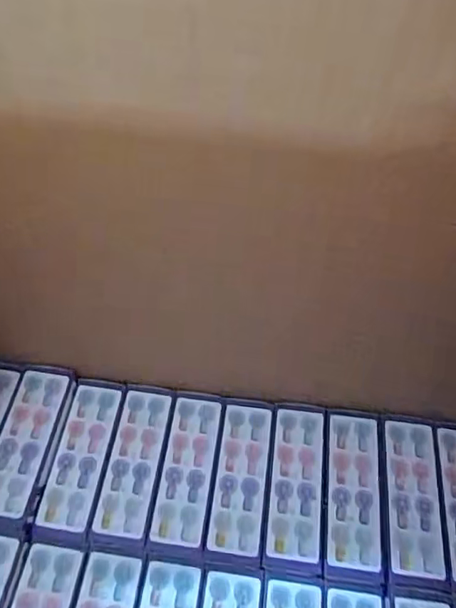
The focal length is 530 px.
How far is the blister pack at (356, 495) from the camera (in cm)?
43.1
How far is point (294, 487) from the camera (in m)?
0.434
